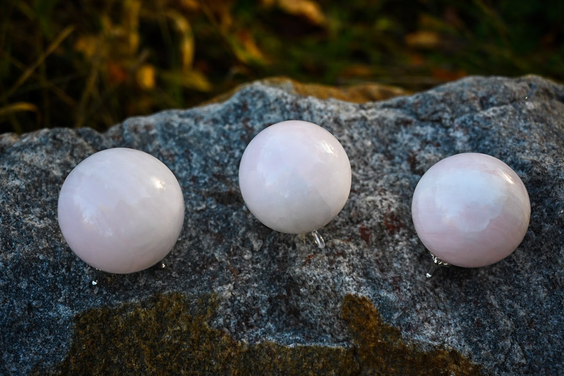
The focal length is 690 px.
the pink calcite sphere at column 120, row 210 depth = 32.8 centimeters
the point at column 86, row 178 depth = 33.2 centimeters
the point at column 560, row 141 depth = 37.7 centimeters
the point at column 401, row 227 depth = 37.0 centimeters
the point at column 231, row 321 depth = 34.7 centimeters
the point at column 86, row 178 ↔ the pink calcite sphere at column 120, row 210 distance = 2.3 centimeters
